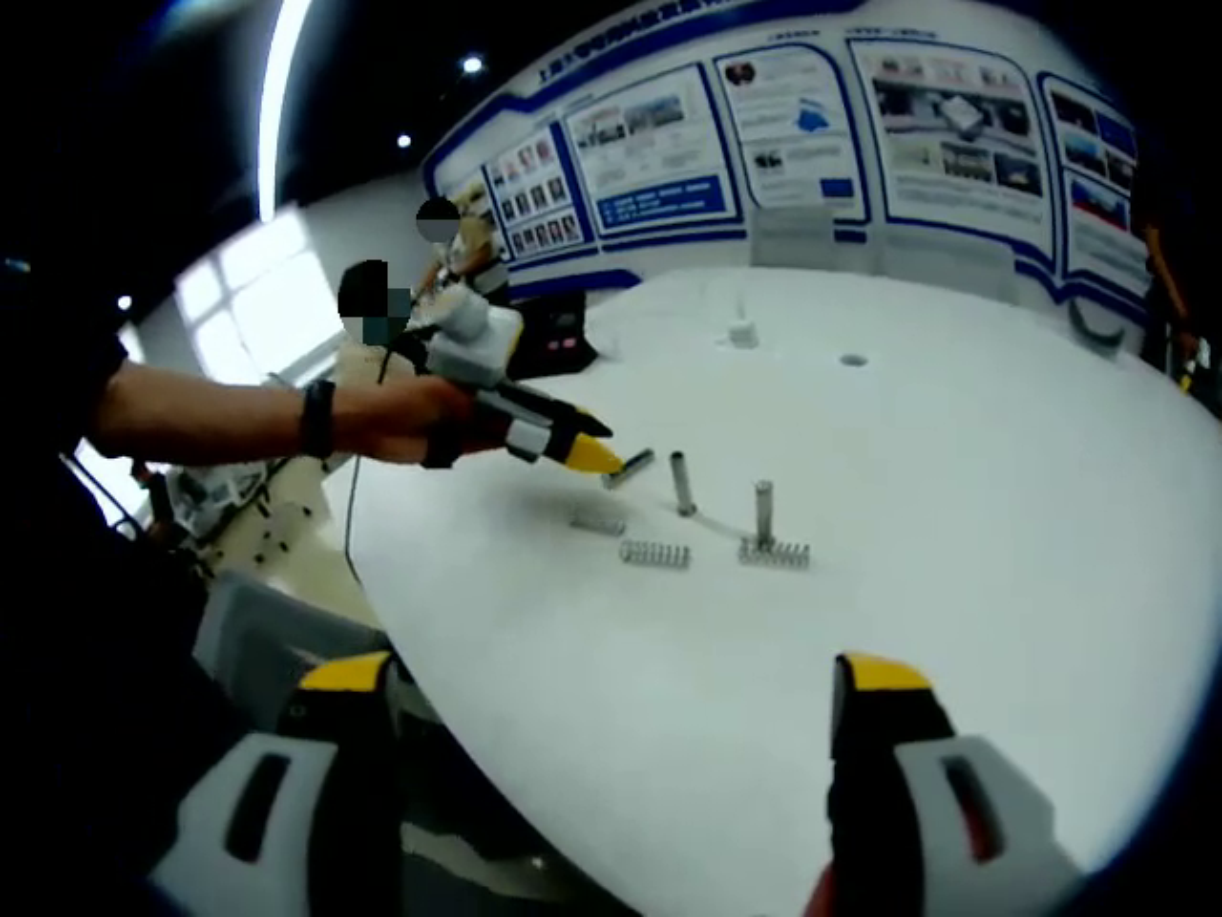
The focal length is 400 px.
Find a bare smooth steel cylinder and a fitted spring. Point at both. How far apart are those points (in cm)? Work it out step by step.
Bare smooth steel cylinder: pixel (676, 457), depth ≈ 30.5 cm
Fitted spring: pixel (634, 553), depth ≈ 30.7 cm
Offset across the image ≈ 8.1 cm
Depth offset = 30.7 - 30.5 = 0.2 cm
Distance = √(offset across the image² + depth offset²) = √(8.1² + 0.2²) = 8.1 cm
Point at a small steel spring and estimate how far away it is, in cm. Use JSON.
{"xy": [778, 554], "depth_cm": 27.0}
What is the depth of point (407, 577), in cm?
35.0
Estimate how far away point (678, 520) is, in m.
0.33
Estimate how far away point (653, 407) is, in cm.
48.4
